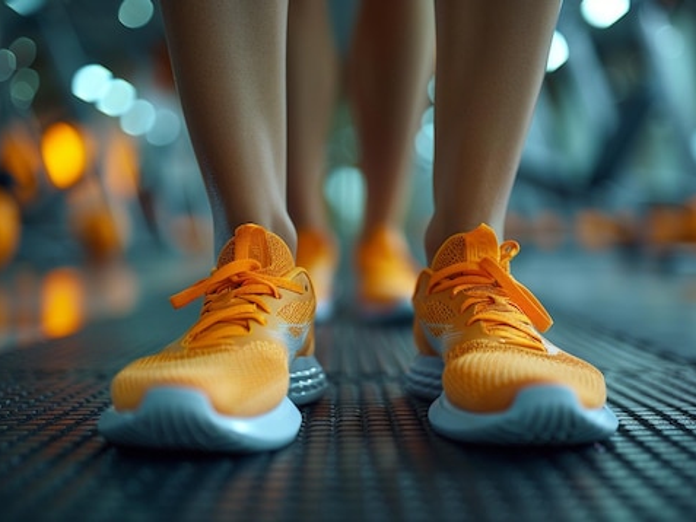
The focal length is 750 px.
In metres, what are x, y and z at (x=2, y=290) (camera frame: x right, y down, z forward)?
(-1.02, 0.09, 2.19)

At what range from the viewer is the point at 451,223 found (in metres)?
0.79

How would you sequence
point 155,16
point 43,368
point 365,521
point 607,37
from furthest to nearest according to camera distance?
point 607,37 > point 155,16 > point 43,368 > point 365,521

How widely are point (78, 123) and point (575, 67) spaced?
3618mm

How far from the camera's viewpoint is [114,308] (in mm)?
1793

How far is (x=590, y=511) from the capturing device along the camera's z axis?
492mm

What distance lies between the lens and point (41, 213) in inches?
131

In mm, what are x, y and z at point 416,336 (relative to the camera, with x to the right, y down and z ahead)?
(80, 87, 870)

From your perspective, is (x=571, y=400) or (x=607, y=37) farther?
(x=607, y=37)

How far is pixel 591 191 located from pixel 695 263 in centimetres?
89

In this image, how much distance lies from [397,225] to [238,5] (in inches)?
35.5

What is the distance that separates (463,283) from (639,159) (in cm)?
977

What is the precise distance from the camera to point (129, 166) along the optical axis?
560cm

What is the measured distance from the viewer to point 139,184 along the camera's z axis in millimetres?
5405

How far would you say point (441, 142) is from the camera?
0.80 metres

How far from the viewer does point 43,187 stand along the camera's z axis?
3301 mm

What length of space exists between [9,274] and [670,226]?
3.46m

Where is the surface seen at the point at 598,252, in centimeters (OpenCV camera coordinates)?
(165, -5, 491)

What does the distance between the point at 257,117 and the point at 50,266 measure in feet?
9.34

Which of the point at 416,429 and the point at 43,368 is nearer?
the point at 416,429

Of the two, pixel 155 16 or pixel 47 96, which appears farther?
pixel 47 96

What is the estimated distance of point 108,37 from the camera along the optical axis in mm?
8263

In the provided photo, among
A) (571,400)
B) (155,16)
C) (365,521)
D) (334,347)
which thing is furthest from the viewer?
(155,16)
